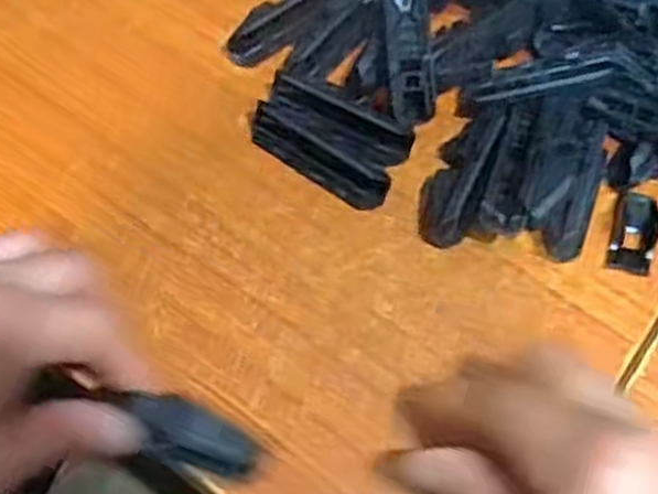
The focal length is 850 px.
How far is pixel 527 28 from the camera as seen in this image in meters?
0.425

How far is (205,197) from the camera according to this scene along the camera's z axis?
39.6 cm

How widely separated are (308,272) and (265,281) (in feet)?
0.065

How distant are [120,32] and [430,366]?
9.29 inches

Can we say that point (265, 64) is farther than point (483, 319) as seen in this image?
Yes

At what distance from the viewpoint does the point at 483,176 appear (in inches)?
15.20

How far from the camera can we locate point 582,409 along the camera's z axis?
0.274 meters

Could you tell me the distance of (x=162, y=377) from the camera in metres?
0.346

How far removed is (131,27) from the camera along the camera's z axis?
1.457ft

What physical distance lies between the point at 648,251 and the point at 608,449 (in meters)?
0.155

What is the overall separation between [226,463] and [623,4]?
0.897 ft

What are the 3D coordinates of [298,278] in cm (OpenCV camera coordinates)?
(-1.4, 1.4, 37.9)

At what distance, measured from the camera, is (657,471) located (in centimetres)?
25.8

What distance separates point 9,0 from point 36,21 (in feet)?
0.067

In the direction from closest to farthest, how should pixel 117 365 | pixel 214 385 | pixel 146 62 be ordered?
pixel 117 365, pixel 214 385, pixel 146 62

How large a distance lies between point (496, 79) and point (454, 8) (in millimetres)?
66

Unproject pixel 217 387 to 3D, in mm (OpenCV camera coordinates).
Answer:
(-46, 58, 350)

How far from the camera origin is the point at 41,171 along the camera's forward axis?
40.0 cm

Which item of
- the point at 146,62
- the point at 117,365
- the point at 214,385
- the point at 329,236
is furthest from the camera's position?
the point at 146,62

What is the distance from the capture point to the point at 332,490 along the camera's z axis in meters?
0.337

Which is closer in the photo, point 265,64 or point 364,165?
point 364,165

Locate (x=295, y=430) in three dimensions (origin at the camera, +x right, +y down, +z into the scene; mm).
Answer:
(-13, 75, 346)
